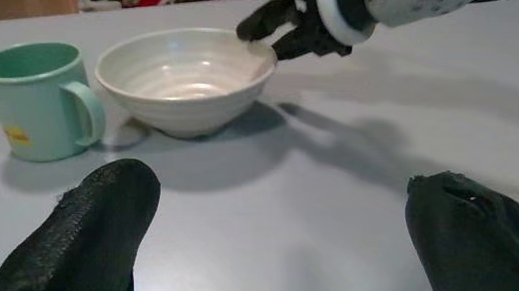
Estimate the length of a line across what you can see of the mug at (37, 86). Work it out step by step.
Physical span ≈ 10.7 cm
Endpoints: (20, 45), (67, 157)
Apparent span = √((67 - 20)² + (157 - 45)²) = 121 px
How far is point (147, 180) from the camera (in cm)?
8.8
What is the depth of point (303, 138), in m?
0.366
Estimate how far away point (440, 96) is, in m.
0.424
